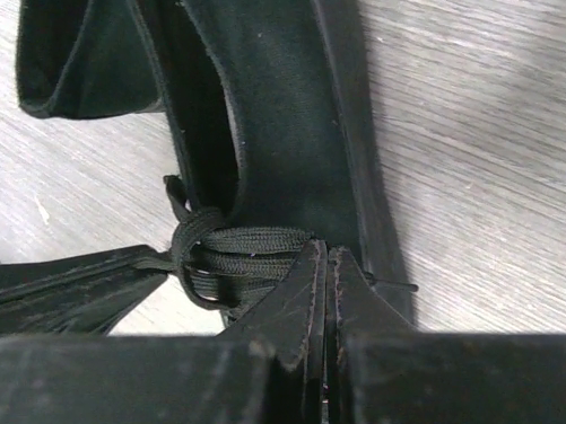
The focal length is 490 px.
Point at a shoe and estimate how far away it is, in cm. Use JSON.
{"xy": [243, 5], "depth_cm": 15.2}
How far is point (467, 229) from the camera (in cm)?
19.4
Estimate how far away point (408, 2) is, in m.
0.18
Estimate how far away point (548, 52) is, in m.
0.16
